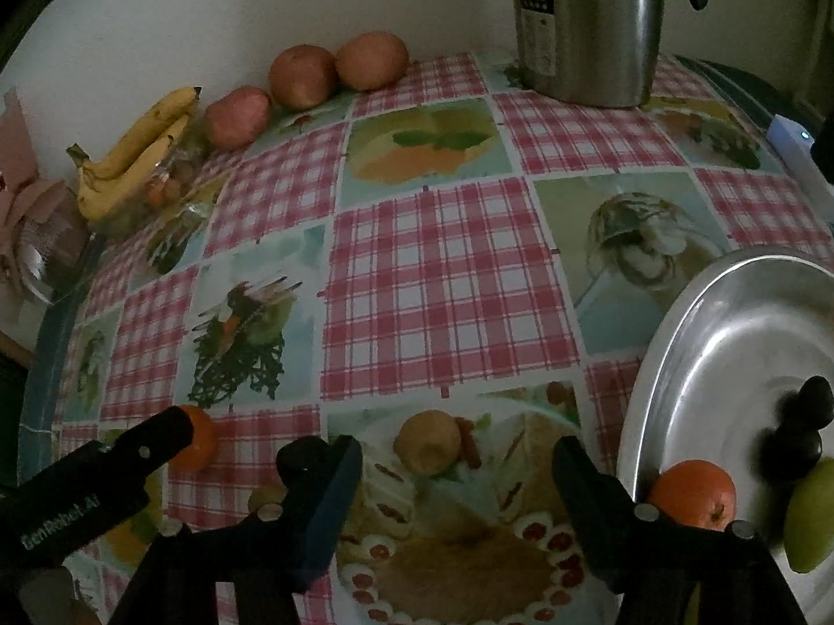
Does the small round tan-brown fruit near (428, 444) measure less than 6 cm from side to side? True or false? True
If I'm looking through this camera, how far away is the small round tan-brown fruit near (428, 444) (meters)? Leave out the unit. 0.13
